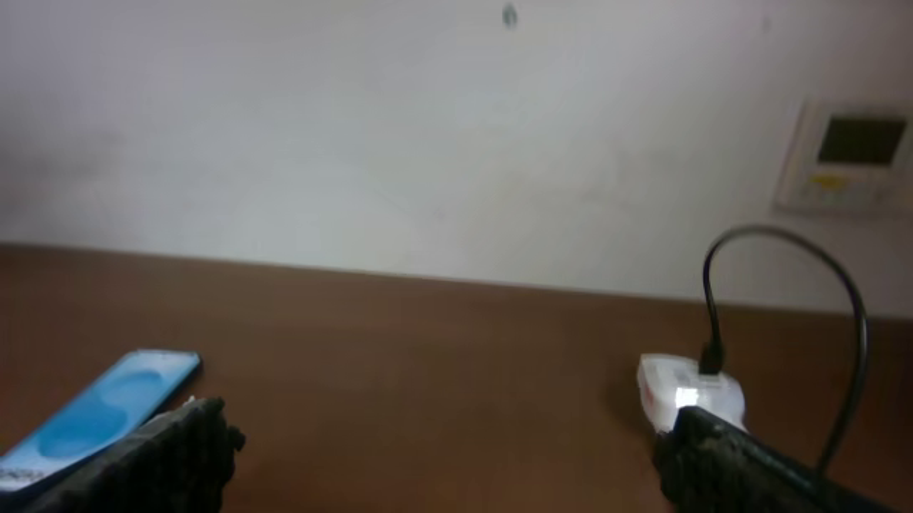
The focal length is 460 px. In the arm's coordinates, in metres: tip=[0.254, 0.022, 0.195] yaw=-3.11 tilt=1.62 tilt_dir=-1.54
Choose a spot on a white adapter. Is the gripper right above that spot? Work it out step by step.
White adapter: at (674, 385)
Where the gripper would land: below the picture
Gap right in the picture ≈ 0.175 m
Gap up in the picture ≈ 0.220 m
Picture right, in the arm's axes = (cos(yaw), sin(yaw)) = (cos(-3.11), sin(-3.11)) = (-1.000, -0.032)
Picture up, in the arm's axes = (-sin(yaw), cos(yaw)) = (0.032, -1.000)
Move = gap right * picture right + gap up * picture up = 0.175 * (-1.000, -0.032) + 0.220 * (0.032, -1.000) = (-0.168, -0.226) m
New position = tip + move = (0.254, 0.022) + (-0.168, -0.226) = (0.086, -0.204) m
Length of the move = sqrt((-0.168)^2 + (-0.226)^2) = 0.282 m
Lined up (within 0.02 m)? 0.282 >= 0.02, so no
